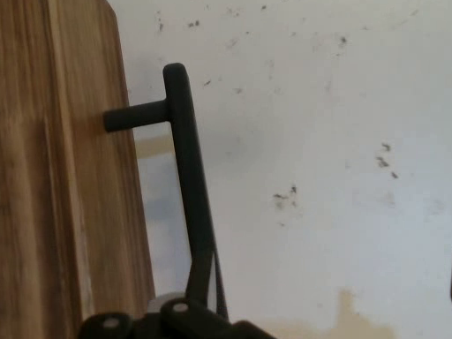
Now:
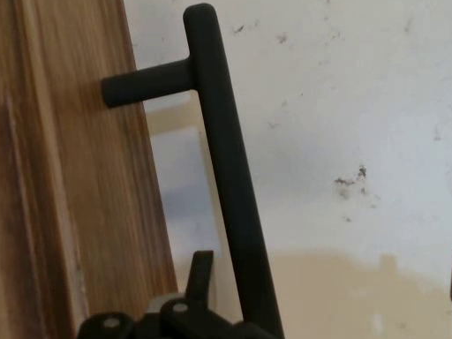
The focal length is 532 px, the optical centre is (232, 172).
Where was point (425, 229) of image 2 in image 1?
[338, 232]
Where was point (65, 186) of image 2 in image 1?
[77, 176]
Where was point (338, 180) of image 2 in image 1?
[276, 195]
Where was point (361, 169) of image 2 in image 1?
[293, 188]
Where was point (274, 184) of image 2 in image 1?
[228, 198]
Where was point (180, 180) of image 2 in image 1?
[158, 193]
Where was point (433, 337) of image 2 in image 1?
[342, 314]
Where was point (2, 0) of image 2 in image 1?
[44, 56]
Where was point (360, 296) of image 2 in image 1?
[289, 282]
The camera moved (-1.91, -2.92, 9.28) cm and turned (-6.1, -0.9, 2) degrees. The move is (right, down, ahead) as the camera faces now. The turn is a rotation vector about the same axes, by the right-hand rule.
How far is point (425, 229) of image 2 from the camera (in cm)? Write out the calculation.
Match in image 1: (338, 232)
Lens distortion: small
With the camera's turn undone = (338, 232) rotated by (6.1, 0.9, -2) degrees = (347, 171)
Parallax in x = 347 - 425 = -78 px
Pixels from centre = 347 - 232 = 115 px
Depth = (focal length * move right - pixels from centre * move ahead) / parallax = (532 * (-1.91) - 115 * 9.28) / (-78) = (-1016.12 - 1067.2) / (-78) = -2083.32 / (-78) = 26.7 cm
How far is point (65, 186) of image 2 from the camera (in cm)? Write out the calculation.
Match in image 1: (77, 176)
Lens distortion: small
With the camera's turn undone = (77, 176) rotated by (6.1, 0.9, -2) degrees = (85, 125)
Parallax in y = 125 - 186 = -61 px
Pixels from centre = 125 - 172 = -47 px
Depth = (focal length * move down - pixels from centre * move ahead) / parallax = (532 * (-2.92) - (-47) * 9.28) / (-61) = (-1553.44 - (-436.16)) / (-61) = -1117.28 / (-61) = 18.3 cm
